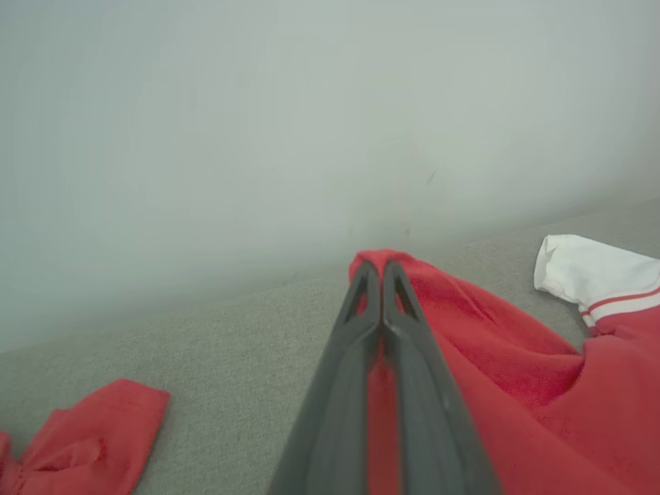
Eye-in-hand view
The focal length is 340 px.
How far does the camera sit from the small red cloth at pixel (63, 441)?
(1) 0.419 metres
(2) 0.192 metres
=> (2) 0.192 metres
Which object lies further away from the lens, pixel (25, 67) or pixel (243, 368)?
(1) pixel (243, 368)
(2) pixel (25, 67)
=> (2) pixel (25, 67)
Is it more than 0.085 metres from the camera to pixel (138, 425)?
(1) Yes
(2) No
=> (1) Yes
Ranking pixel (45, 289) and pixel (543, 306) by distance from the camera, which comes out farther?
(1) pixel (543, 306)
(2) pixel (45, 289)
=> (2) pixel (45, 289)
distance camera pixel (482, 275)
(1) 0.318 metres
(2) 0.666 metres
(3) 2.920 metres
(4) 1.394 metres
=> (1) 0.318 metres
